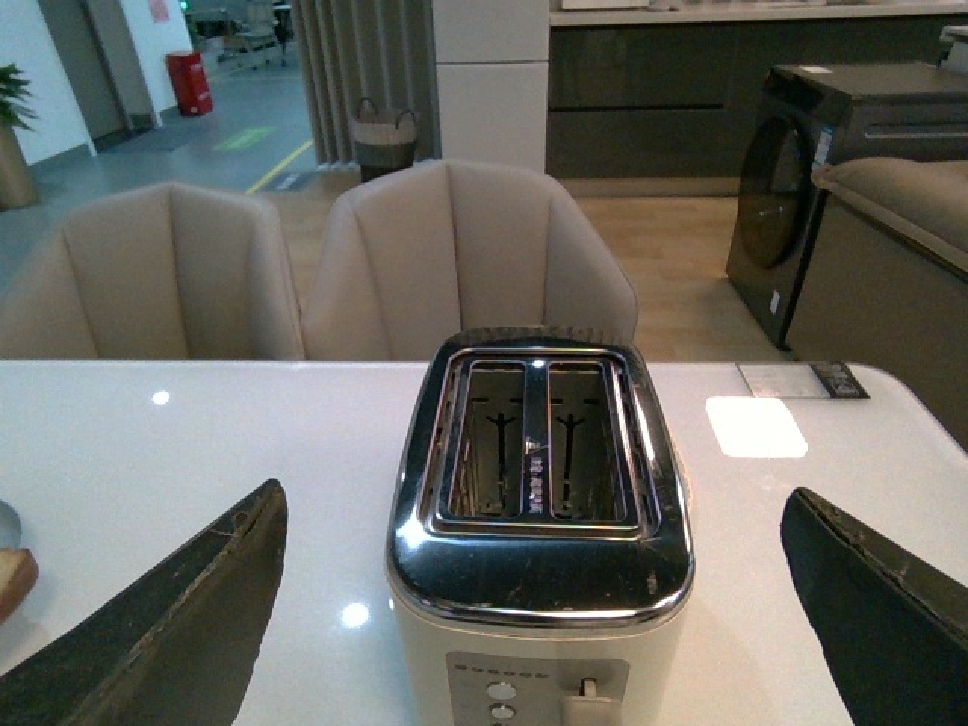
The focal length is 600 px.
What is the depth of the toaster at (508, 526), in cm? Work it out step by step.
Physical size ≈ 14.9 cm
Edge pixels: (389, 526), (687, 526)
Size in the image = 687 - 389 = 298 px
Distance from the camera = focal length × physical size / size in the image = 600 × 14.9 / 298 = 30.0 cm
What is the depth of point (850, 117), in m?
1.793
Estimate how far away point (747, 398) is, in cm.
70.0
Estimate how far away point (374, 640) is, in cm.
45.4
